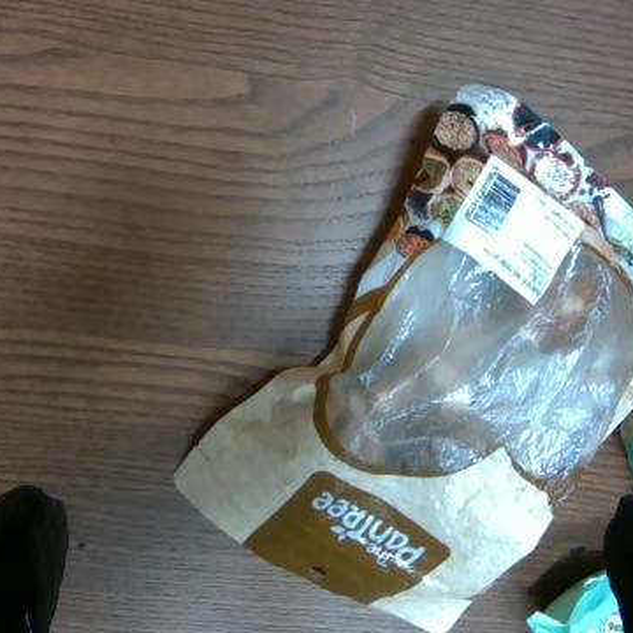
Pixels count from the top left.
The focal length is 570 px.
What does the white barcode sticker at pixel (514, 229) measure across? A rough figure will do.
0.05 m
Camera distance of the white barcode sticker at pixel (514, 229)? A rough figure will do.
0.22 m
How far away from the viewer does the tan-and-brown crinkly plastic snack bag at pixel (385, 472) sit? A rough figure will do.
0.22 m
